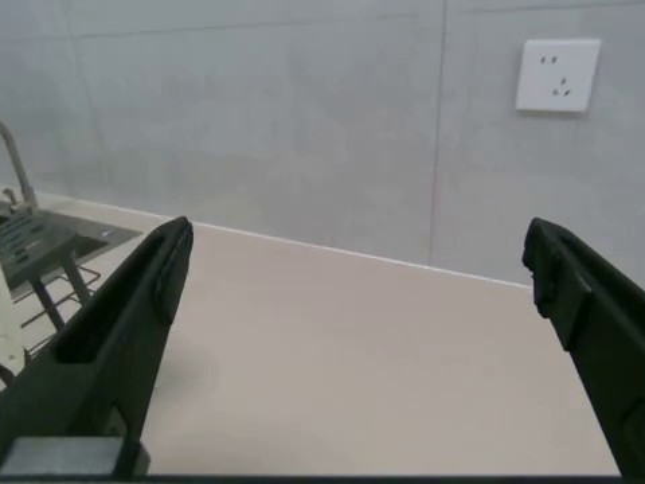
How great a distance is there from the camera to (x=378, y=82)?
2.257 feet

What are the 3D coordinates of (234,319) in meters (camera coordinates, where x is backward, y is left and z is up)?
(-0.634, 0.126, -0.111)

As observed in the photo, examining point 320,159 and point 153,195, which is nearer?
point 320,159

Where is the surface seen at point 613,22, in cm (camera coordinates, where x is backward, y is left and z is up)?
(-51.8, -35.1, 26.5)

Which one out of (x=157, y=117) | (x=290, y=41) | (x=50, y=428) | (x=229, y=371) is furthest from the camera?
(x=157, y=117)

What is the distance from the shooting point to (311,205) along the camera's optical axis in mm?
855

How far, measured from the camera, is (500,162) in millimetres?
649

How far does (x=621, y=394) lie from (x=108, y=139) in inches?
46.00

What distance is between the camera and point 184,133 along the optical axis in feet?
3.067

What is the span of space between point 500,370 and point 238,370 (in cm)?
31.6

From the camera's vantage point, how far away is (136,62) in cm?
90.9

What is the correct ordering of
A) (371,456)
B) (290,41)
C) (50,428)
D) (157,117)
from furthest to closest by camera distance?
(157,117) → (290,41) → (371,456) → (50,428)

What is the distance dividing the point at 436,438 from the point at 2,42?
1.302 m

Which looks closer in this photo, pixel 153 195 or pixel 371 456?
pixel 371 456

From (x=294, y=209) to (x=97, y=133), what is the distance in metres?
0.565

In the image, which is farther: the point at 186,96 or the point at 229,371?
the point at 186,96

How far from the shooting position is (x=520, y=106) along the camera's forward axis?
1.986 ft

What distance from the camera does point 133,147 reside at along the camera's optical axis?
1.034 meters

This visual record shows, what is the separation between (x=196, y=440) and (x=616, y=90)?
2.135ft

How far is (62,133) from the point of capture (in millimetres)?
1144

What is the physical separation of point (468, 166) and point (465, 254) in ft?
0.506

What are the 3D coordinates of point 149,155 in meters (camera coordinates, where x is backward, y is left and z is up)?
(-1.018, 0.397, 0.200)

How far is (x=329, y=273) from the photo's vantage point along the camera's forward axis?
716mm
